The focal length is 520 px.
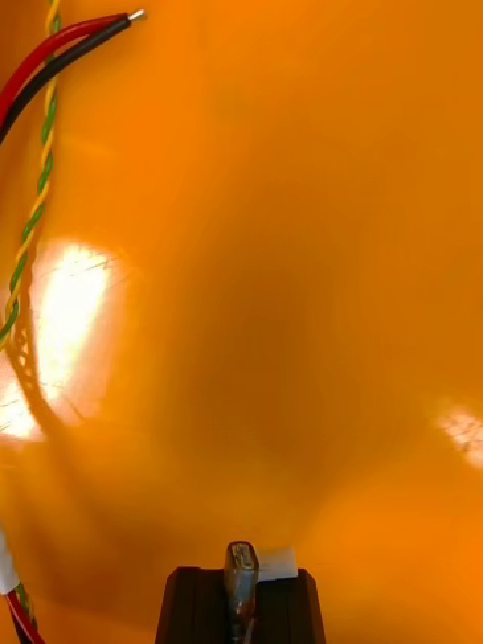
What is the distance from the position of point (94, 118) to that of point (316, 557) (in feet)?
0.382

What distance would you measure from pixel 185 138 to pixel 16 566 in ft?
0.390

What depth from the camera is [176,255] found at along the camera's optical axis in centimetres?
10.4

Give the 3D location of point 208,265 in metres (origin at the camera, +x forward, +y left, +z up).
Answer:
(0.105, 0.007, 0.011)

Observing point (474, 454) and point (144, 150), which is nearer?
point (144, 150)

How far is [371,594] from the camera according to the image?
0.141 m

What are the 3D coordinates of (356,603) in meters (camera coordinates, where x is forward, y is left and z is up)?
(0.142, -0.032, -0.078)

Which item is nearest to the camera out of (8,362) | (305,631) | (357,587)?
(305,631)

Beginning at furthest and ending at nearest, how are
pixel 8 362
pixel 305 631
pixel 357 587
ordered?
pixel 357 587, pixel 8 362, pixel 305 631

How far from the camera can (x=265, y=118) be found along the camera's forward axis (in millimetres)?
94

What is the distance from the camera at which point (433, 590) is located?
5.50 inches

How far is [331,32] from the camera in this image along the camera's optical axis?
8.8 centimetres

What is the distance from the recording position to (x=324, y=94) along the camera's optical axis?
9.2 cm

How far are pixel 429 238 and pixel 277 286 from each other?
0.031 m

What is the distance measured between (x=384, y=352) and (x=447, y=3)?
2.55 inches

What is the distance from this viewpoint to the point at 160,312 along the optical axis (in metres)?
0.109

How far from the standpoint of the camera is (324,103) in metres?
0.093

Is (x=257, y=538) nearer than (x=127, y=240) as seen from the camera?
No

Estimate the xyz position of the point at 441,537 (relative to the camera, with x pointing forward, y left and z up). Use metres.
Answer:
(0.132, -0.051, -0.055)

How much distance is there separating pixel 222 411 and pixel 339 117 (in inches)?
2.59

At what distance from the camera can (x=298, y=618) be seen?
89mm

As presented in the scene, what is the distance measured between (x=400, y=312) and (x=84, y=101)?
73 mm
